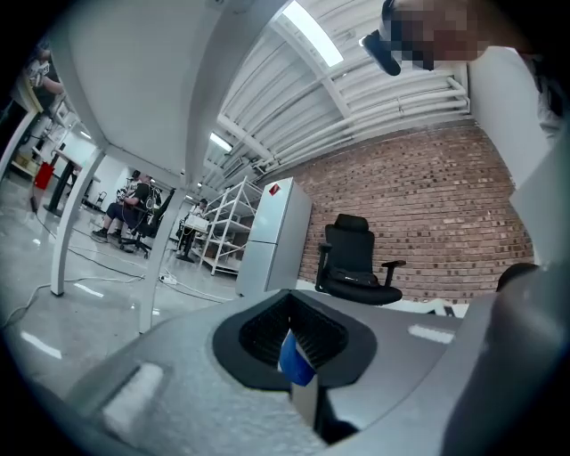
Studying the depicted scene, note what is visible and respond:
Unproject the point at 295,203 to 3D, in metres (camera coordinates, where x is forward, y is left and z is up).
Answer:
(1.578, -0.092, 0.252)

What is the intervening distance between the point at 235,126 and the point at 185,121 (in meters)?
2.845

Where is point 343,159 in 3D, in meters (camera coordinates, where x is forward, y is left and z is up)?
(1.869, -0.856, 0.998)

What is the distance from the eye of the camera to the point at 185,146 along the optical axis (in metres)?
0.242

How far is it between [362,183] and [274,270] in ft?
4.757

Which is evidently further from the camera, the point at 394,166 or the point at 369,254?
the point at 394,166

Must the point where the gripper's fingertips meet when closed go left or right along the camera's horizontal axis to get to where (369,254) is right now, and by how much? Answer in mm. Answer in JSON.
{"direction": "right", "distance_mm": 739}

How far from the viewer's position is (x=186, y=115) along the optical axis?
0.540 feet

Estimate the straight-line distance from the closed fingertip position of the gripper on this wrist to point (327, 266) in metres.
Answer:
1.059

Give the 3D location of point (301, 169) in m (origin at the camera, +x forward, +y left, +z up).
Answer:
(2.478, -0.269, 1.062)

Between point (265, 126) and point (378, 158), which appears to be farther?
point (265, 126)

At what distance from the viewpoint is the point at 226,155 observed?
2.687 metres

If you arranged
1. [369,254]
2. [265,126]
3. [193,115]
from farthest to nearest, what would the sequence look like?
1. [265,126]
2. [369,254]
3. [193,115]

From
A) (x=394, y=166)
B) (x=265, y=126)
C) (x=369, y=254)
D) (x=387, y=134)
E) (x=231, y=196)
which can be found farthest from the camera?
(x=231, y=196)

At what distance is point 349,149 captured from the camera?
1862 mm

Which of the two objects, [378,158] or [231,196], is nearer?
[378,158]

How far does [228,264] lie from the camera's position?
8.634ft

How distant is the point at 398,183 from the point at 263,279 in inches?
69.22

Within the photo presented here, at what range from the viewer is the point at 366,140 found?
1.691 meters

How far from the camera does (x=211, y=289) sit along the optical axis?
1.275 meters

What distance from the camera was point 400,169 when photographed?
123.1cm

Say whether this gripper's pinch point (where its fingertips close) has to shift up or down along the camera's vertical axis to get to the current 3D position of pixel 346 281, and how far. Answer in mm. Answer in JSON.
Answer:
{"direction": "down", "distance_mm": 324}

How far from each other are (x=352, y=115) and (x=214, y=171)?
3.987 meters

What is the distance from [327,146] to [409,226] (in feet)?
5.545

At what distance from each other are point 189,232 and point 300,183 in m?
2.421

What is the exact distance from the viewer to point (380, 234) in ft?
3.917

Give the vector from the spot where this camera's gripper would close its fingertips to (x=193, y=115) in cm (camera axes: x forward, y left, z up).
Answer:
(6.5, 17.9, 25.3)
